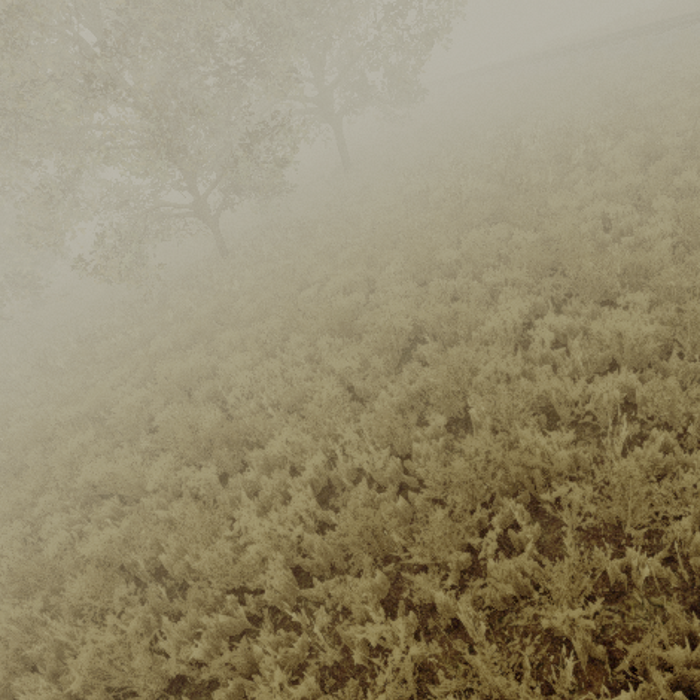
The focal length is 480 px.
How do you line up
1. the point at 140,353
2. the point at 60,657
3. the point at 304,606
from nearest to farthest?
the point at 304,606 → the point at 60,657 → the point at 140,353

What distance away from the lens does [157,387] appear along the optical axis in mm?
8919

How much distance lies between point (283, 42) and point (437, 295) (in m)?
9.83

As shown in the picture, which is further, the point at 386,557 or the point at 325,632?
the point at 386,557

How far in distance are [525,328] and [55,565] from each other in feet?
23.6

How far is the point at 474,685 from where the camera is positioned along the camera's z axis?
2996 millimetres

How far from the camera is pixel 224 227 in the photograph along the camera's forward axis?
2126 cm

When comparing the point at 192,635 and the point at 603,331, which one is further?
the point at 603,331

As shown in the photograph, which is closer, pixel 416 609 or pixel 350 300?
pixel 416 609

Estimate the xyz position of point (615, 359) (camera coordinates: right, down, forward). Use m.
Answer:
(3.22, 0.13, 5.57)

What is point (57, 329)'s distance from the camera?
15.7 m

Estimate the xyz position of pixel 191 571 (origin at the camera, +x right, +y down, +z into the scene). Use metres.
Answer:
(-1.77, 2.50, 5.28)

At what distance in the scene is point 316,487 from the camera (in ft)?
18.7

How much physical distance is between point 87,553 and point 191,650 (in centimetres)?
214

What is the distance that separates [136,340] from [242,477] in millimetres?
7872

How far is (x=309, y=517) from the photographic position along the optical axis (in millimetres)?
5177

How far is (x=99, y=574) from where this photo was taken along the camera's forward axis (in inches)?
221

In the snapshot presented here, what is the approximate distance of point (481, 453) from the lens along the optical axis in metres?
4.70

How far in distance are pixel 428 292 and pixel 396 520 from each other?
517 centimetres

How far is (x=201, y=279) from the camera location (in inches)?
570

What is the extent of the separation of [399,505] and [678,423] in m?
2.82

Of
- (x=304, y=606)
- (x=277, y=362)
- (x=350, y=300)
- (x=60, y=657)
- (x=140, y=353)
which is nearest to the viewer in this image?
(x=304, y=606)
